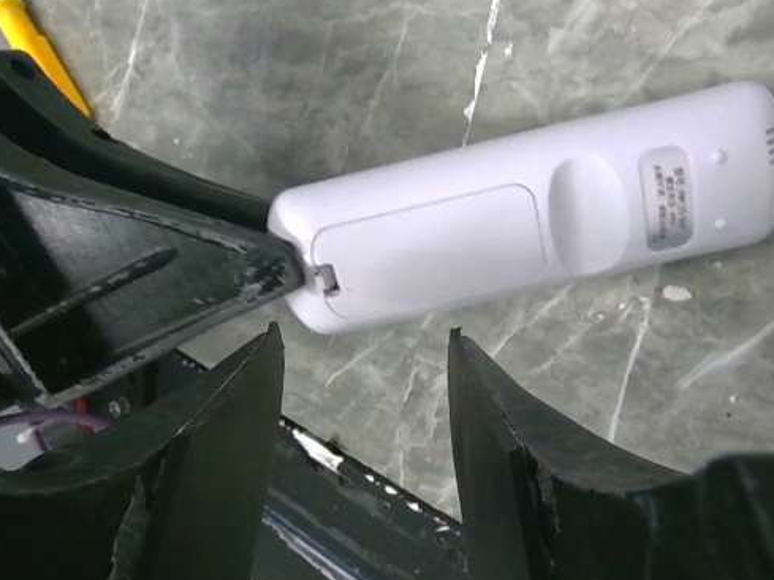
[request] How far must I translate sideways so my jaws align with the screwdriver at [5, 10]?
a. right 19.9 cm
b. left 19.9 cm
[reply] b.
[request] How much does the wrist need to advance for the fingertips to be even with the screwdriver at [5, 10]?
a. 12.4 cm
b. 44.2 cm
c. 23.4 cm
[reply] c.
